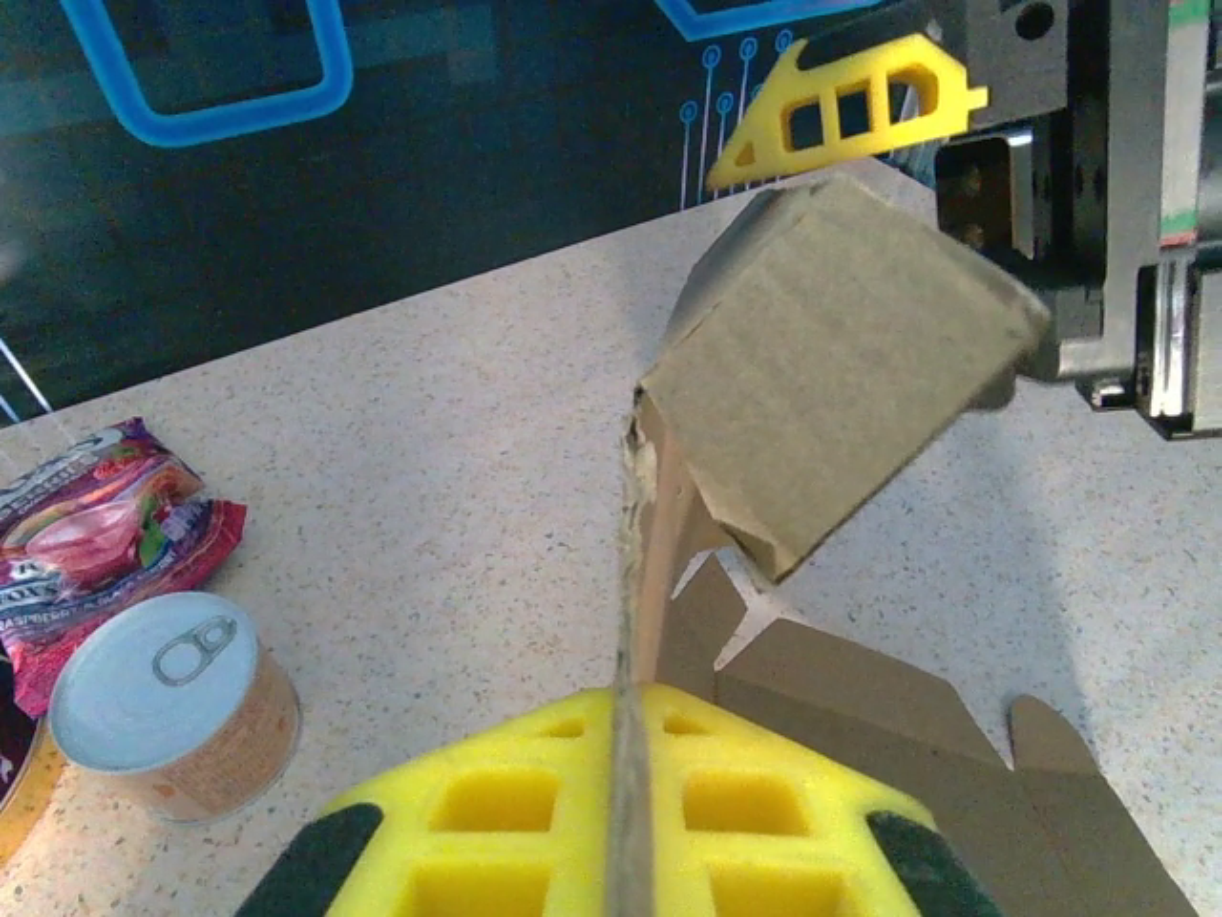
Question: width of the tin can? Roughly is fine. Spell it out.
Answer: nine centimetres

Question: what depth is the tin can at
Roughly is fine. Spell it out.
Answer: twenty-eight centimetres

